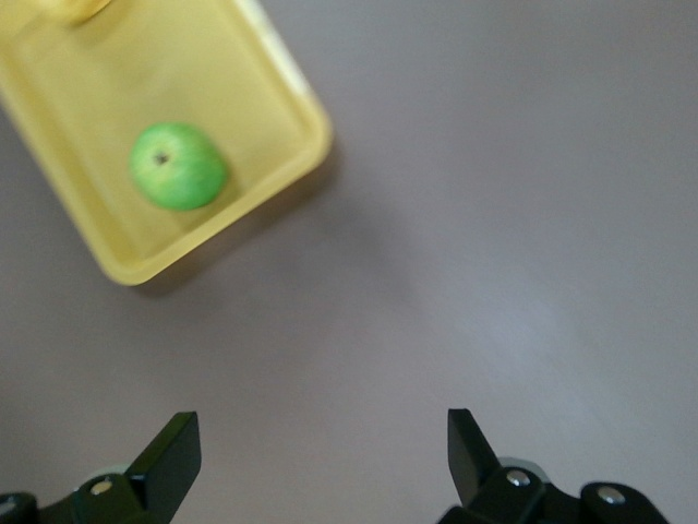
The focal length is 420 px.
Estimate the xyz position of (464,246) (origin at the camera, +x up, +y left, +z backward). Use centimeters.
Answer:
(1.6, -10.4, -38.9)

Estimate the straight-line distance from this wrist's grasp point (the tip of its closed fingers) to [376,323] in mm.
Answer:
244

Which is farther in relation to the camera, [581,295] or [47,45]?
[47,45]

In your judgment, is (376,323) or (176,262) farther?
(176,262)

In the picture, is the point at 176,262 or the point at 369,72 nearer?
the point at 369,72

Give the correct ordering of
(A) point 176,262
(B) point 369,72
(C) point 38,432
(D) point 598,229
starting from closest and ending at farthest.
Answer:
(D) point 598,229 < (B) point 369,72 < (A) point 176,262 < (C) point 38,432

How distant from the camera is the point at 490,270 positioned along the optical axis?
386 millimetres

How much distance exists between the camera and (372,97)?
39.5 centimetres

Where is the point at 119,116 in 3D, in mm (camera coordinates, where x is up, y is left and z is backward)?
(153, 241, -435)

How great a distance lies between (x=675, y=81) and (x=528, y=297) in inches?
8.63

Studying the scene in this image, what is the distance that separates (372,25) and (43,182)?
15.16 inches

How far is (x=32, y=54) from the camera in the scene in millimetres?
446

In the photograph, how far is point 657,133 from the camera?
359 millimetres

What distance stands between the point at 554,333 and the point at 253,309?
11.27 inches

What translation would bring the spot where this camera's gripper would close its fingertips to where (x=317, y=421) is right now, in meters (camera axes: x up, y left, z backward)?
(-0.098, 0.023, -0.256)

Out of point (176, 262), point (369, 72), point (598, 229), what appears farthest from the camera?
point (176, 262)

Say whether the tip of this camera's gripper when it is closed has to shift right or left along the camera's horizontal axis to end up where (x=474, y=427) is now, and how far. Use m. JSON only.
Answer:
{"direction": "right", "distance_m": 0.050}

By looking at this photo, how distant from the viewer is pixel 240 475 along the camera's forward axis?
43.5cm

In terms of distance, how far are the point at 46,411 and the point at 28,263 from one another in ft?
0.54

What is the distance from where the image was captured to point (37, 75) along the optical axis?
1.464 ft

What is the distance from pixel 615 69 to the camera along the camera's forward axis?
362mm

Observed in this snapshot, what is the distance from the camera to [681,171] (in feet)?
1.17

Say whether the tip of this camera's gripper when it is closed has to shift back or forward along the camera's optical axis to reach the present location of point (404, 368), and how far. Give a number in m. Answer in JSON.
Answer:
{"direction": "forward", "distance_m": 0.240}

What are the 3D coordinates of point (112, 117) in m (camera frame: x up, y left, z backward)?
(0.152, 0.249, -0.436)

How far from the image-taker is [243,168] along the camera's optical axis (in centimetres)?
41.6

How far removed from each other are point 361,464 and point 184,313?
235 millimetres
